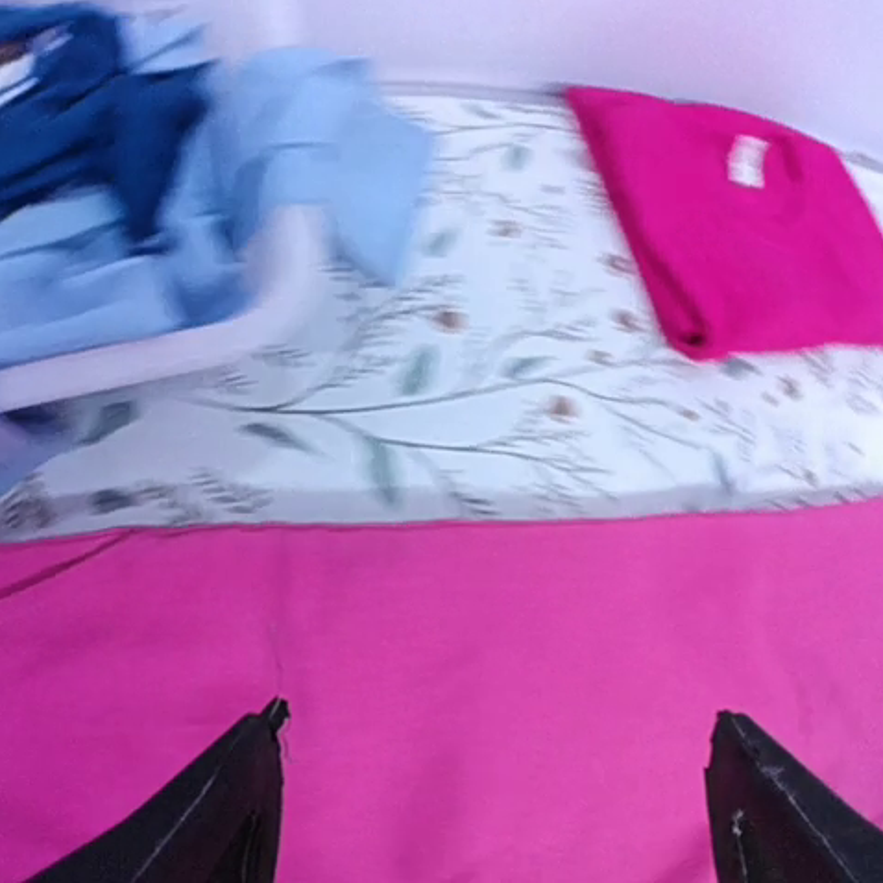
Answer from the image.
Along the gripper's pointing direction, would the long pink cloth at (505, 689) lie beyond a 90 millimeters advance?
Yes.

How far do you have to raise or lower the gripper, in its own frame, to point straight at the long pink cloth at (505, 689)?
121 millimeters down.

